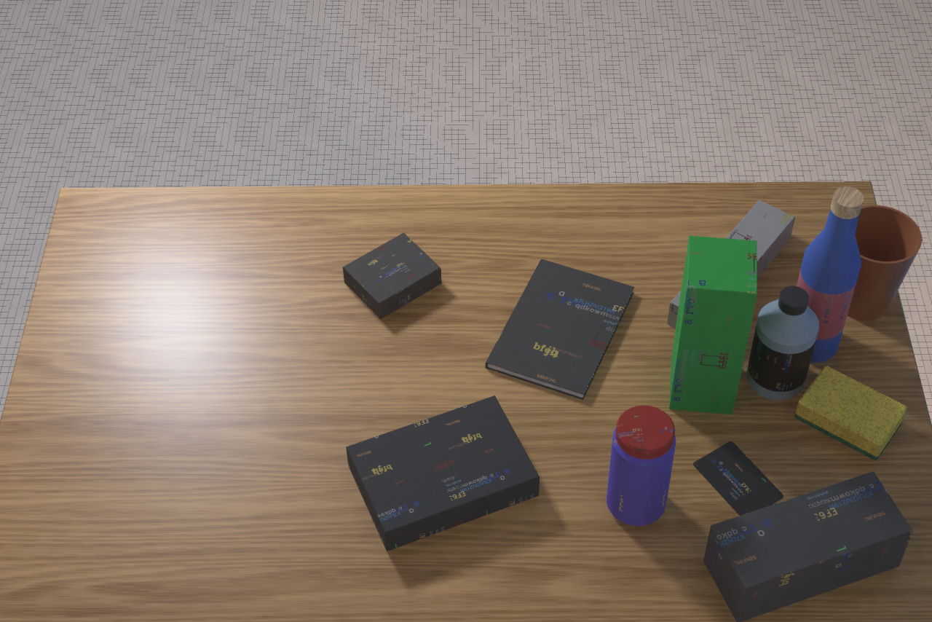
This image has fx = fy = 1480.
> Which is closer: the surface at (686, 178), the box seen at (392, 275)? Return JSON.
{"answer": "box seen at (392, 275)"}
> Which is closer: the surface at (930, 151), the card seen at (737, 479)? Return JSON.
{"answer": "card seen at (737, 479)"}
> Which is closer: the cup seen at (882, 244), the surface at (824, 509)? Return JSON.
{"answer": "surface at (824, 509)"}
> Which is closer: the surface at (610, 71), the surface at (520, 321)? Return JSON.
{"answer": "surface at (520, 321)"}
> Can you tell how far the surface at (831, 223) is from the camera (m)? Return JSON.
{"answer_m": 1.52}
